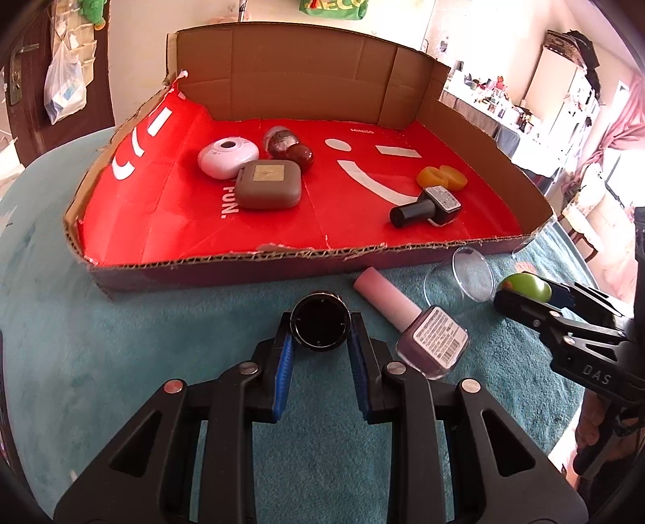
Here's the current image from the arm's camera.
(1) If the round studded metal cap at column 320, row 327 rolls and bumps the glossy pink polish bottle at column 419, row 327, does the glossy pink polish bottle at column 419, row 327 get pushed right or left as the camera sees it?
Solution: Right.
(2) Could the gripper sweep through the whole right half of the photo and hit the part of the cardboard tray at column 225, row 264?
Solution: No.
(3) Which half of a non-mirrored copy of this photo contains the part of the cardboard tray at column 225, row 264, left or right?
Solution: Left.
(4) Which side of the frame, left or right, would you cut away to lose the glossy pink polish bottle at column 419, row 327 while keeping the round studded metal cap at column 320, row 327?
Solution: Right.
